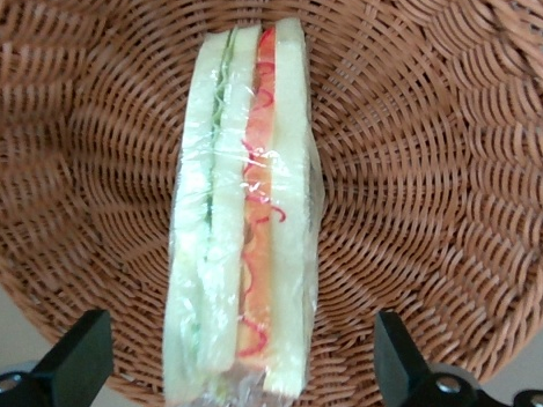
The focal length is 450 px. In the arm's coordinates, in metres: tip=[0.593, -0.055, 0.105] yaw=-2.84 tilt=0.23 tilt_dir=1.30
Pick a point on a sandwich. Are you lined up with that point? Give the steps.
Sandwich: pixel (242, 260)
Spot straight below the gripper: (246, 317)
Gap right in the picture ≈ 0.000 m
Gap up in the picture ≈ 0.024 m
Picture right, in the arm's axes = (cos(yaw), sin(yaw)) = (cos(-2.84), sin(-2.84)) = (-0.955, -0.297)
Picture up, in the arm's axes = (-sin(yaw), cos(yaw)) = (0.297, -0.955)
Move = gap right × picture right + gap up × picture up = 0.000 × (-0.955, -0.297) + 0.024 × (0.297, -0.955) = (0.007, -0.023) m
Target = tip + move = (0.593, -0.055) + (0.007, -0.023) = (0.600, -0.078) m
Distance to move = √(0.007² + (-0.023)²) = 0.024 m
Lined up (within 0.02 m)? 0.024 ≥ 0.02, so no
